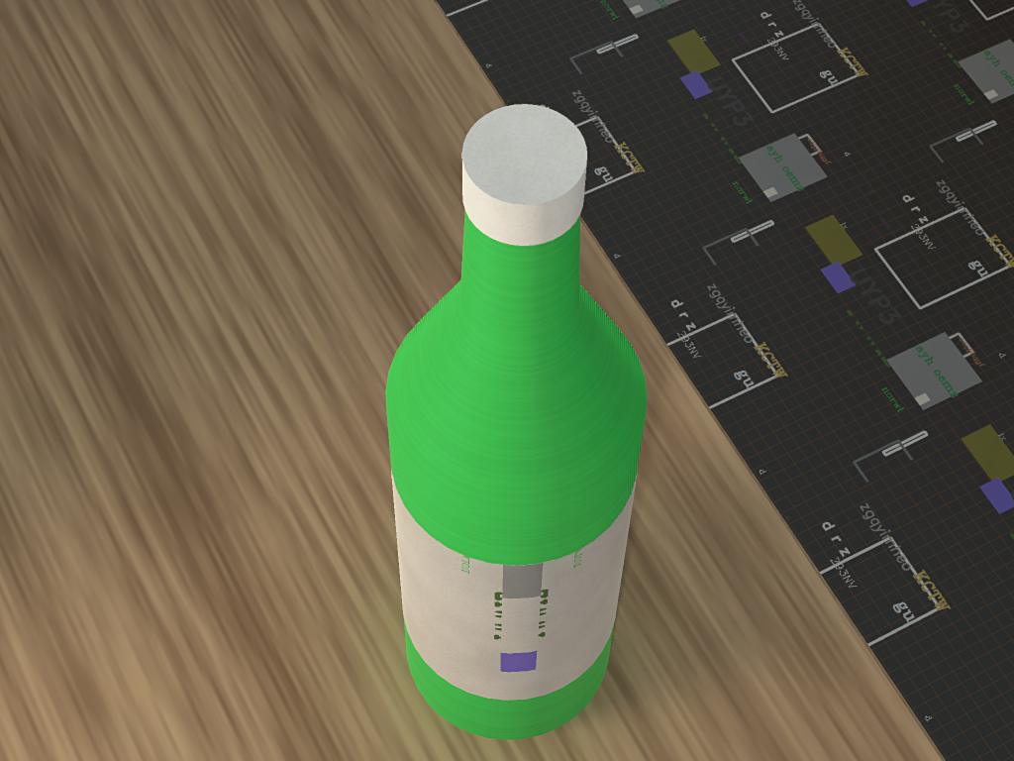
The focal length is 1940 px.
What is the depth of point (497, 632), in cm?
61.9
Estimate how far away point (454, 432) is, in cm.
53.4
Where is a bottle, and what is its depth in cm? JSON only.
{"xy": [514, 448], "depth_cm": 53.0}
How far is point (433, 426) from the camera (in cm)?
53.8
